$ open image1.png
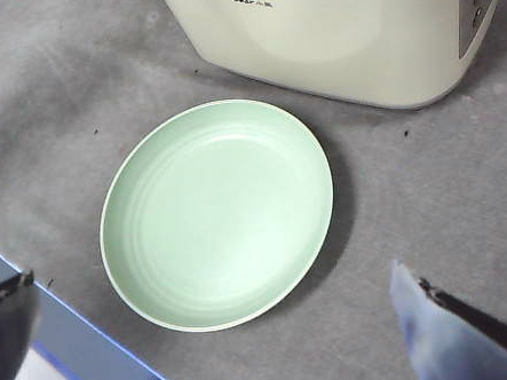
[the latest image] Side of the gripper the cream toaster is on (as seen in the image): right
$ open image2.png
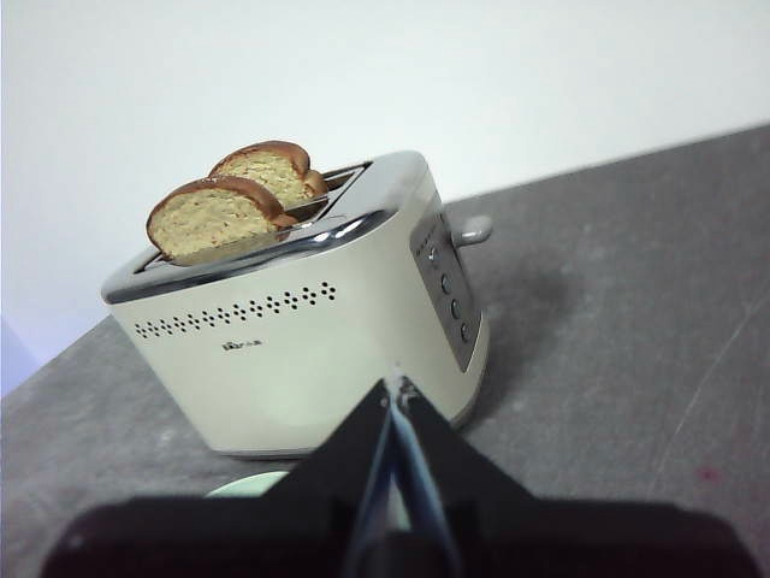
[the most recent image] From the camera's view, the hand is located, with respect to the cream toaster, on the right.
